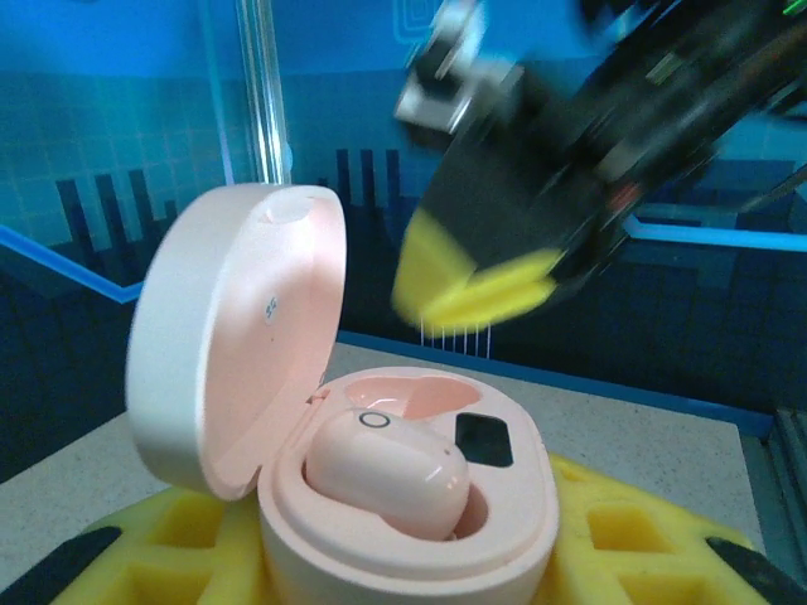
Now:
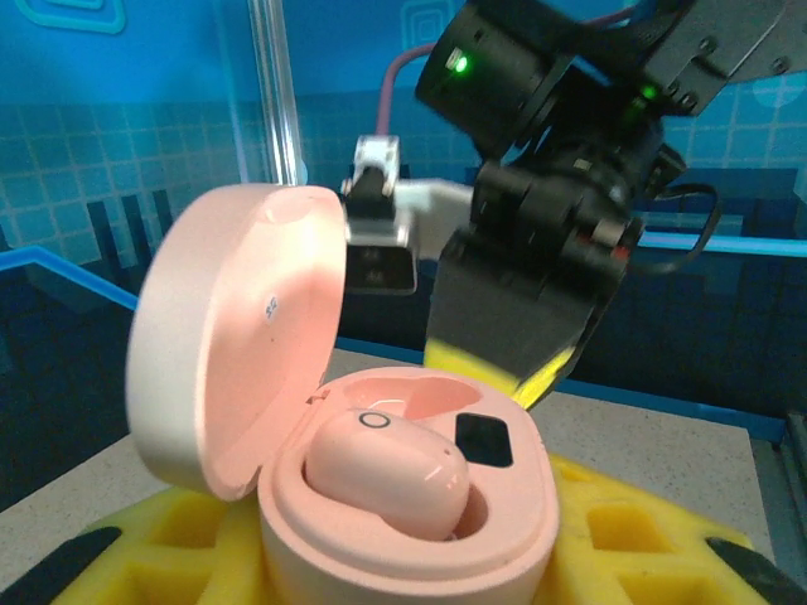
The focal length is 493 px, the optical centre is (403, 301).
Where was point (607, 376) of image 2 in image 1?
[596, 369]
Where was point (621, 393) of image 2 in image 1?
[609, 387]
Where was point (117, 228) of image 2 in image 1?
[90, 209]
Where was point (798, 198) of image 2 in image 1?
[795, 191]
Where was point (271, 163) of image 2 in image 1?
[255, 144]
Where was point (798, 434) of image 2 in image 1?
[787, 430]
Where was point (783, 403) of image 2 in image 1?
[771, 399]
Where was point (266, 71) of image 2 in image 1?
[251, 48]
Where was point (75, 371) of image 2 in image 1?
[43, 359]
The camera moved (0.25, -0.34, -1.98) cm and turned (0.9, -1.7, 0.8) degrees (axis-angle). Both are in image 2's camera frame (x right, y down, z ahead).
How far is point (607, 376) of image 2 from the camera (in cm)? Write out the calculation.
In image 1: (596, 369)
Lens distortion: small
Without the rotation = (596, 369) rotated by (-0.9, 1.7, -0.8) degrees = (615, 375)
Disparity in x = 615 − 607 = 8 px, too small to triangulate
Estimated depth ≈ 68.6 cm
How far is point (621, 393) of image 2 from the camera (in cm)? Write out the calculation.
In image 1: (609, 387)
Lens distortion: small
Without the rotation = (609, 387) rotated by (-0.9, 1.7, -0.8) degrees = (628, 393)
Disparity in x = 628 − 621 = 7 px, too small to triangulate
Estimated depth ≈ 67.5 cm
